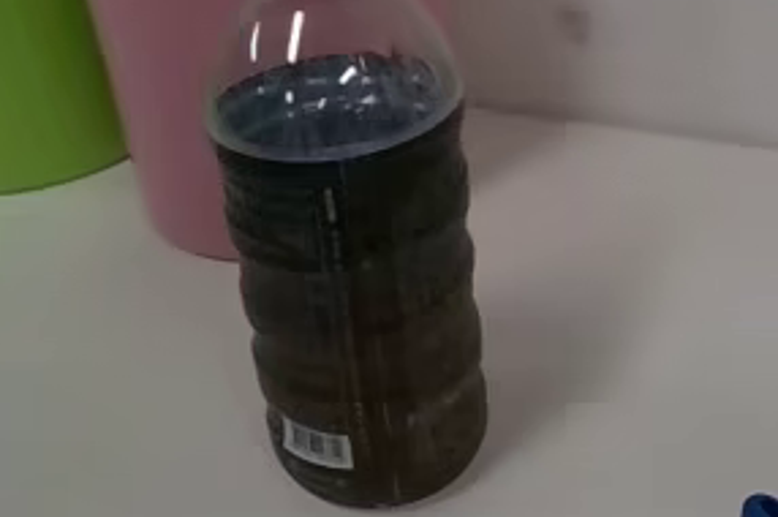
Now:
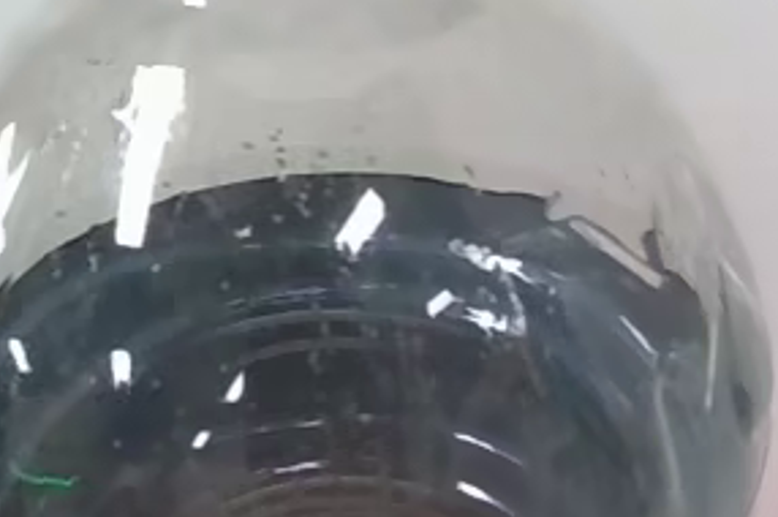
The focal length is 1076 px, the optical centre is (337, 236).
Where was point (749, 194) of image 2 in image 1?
out of view
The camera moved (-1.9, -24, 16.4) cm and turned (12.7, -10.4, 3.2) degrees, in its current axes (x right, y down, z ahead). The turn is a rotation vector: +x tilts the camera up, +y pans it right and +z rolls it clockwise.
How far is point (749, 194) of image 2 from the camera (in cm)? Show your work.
In image 1: out of view, so can't triangulate
Depth by eye ≈ 28.6 cm
